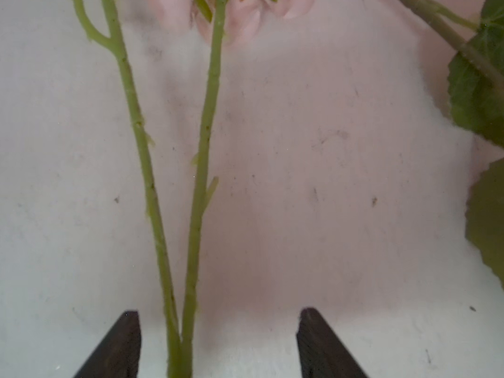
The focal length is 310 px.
**Question:** How far are the pincers' tips from the pink rose stem located at <181, 330>?
1. 38 mm
2. 23 mm
**Answer:** 1

